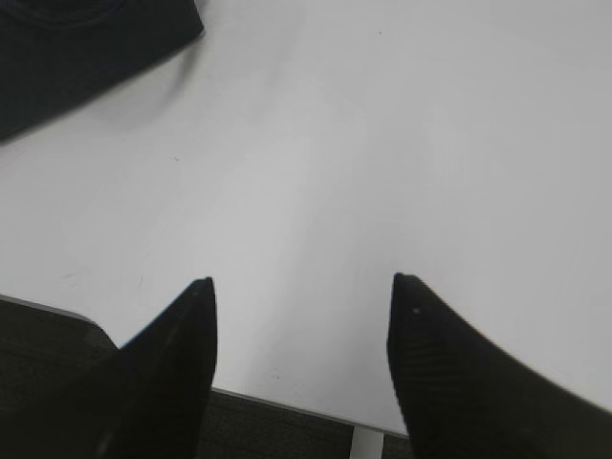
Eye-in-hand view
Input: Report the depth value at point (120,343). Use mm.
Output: 322mm
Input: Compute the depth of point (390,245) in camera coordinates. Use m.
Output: 0.376m
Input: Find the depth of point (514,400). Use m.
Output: 0.069m
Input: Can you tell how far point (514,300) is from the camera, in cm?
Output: 36.2cm
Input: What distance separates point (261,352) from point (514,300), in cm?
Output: 19.6cm
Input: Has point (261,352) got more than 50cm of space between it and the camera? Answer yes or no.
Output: no
